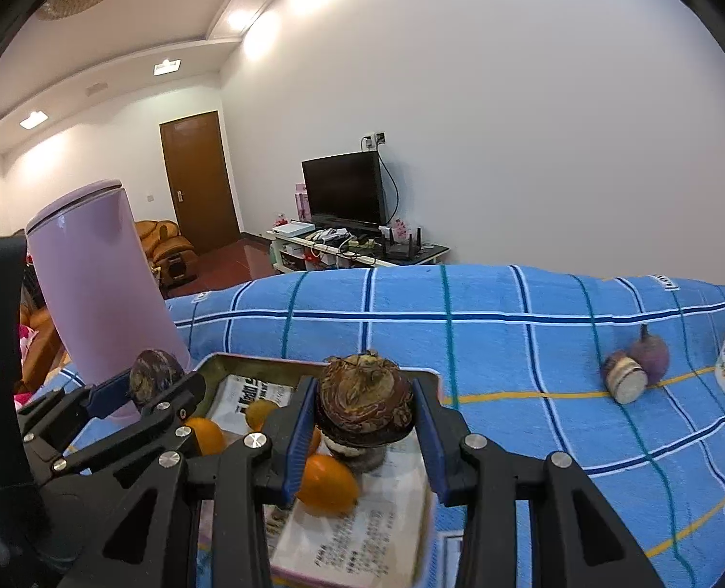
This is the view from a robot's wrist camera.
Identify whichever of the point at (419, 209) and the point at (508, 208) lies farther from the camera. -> The point at (419, 209)
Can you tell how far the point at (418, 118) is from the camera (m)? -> About 1.36 m
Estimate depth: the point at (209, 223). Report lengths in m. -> About 3.81 m
